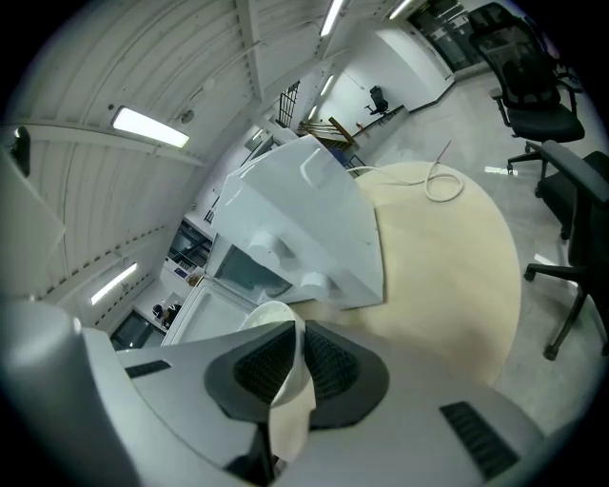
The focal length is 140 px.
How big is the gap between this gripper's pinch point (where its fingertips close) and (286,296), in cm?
26.8

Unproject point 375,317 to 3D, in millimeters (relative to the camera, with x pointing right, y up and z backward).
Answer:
(118, -108, -204)

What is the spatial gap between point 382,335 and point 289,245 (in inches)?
7.29

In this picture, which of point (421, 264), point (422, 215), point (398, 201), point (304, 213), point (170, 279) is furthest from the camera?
point (170, 279)

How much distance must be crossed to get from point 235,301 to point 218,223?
1.257 feet

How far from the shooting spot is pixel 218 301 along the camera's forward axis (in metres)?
0.417

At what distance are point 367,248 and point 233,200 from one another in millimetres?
194

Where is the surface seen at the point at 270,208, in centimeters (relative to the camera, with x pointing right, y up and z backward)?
(-2.6, 3.5, -11.9)

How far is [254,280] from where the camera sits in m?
0.516

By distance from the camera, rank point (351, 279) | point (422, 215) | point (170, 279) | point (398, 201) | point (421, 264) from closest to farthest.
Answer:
point (351, 279), point (421, 264), point (422, 215), point (398, 201), point (170, 279)

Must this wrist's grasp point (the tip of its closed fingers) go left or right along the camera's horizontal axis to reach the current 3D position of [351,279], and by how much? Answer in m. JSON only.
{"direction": "right", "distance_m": 0.067}

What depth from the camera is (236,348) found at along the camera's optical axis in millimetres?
60

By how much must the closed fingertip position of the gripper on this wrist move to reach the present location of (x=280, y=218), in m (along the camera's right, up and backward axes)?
(-0.012, 0.080, -0.018)

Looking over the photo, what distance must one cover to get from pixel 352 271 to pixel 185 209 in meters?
4.240

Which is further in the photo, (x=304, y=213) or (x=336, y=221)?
(x=336, y=221)

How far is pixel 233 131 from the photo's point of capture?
2.526 meters

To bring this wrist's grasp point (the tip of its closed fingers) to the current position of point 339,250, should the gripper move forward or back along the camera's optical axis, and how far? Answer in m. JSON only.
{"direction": "forward", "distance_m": 0.050}

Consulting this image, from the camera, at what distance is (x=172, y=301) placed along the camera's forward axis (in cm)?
309.6

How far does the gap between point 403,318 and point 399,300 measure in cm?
3.0

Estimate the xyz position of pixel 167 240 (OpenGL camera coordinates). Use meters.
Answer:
(-3.648, 0.260, -3.102)

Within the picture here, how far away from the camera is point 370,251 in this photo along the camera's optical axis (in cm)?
21.7

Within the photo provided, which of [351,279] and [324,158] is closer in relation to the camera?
[351,279]

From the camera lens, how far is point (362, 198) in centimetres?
31.3

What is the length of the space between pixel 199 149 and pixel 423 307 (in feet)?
12.349

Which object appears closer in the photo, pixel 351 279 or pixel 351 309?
pixel 351 279

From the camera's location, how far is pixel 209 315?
1.267 ft

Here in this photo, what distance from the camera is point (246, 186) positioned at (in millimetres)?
108
